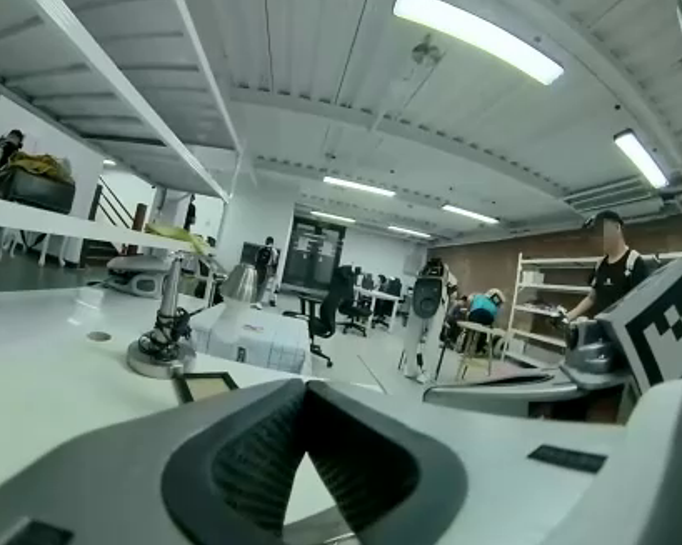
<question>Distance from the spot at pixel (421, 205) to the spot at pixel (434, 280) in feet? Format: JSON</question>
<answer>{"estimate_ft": 8.2}</answer>
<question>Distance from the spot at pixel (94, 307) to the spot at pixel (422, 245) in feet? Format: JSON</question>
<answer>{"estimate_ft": 16.1}</answer>
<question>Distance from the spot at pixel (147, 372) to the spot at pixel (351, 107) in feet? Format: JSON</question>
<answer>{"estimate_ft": 9.8}</answer>
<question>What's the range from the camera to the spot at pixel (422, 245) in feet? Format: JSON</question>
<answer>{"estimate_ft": 15.9}</answer>
